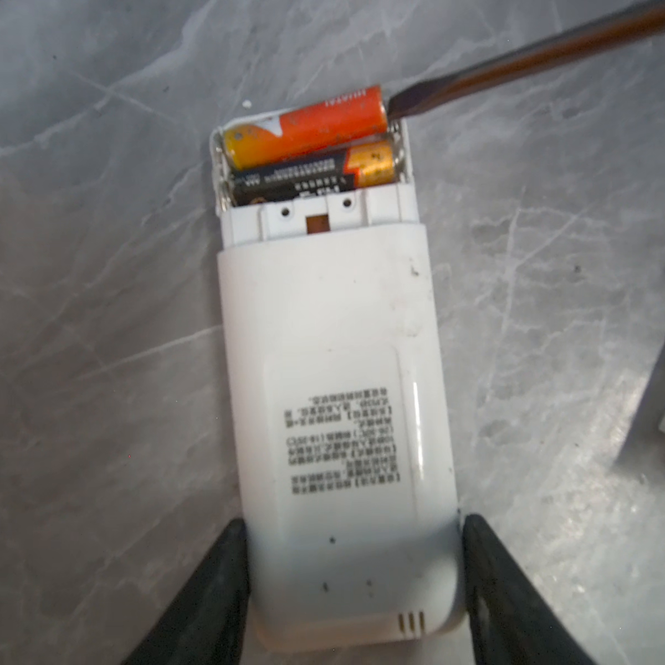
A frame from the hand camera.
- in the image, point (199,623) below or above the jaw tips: below
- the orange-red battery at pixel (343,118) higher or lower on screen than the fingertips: higher
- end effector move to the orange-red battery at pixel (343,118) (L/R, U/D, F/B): left by 2 millimeters, up by 89 millimeters, forward by 46 millimeters
